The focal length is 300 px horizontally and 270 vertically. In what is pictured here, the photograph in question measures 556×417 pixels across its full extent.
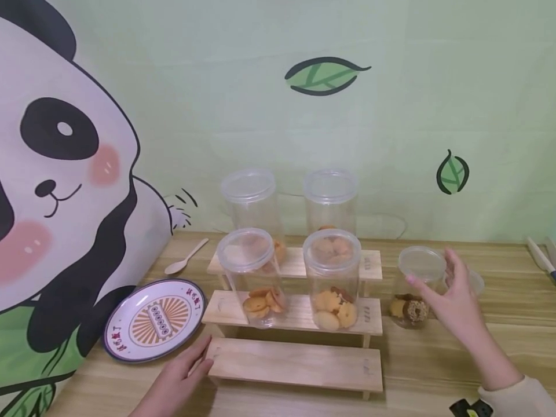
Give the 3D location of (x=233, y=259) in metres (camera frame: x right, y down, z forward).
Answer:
(-0.072, 0.095, 0.509)

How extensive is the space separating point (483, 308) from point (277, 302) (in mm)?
434

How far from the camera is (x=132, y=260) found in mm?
724

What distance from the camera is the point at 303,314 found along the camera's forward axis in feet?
1.622

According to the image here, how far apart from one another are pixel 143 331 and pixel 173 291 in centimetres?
10.3

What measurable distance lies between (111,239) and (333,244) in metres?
0.450

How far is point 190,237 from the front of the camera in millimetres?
885

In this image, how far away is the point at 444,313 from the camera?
0.385 m

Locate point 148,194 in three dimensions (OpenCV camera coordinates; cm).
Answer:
(-30.9, -3.6, 75.9)

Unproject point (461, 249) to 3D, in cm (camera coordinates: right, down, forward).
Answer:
(46.1, 11.4, 71.3)

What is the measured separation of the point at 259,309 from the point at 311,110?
1.292 ft

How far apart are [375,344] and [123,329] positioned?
0.503m

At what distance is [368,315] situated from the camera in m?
0.476

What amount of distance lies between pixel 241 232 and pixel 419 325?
407 mm

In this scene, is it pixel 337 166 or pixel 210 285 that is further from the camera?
pixel 210 285

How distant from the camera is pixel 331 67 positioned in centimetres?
48.8

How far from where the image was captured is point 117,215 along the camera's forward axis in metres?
0.659

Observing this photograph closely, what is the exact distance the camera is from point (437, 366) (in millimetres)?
481

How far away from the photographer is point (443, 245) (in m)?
0.723
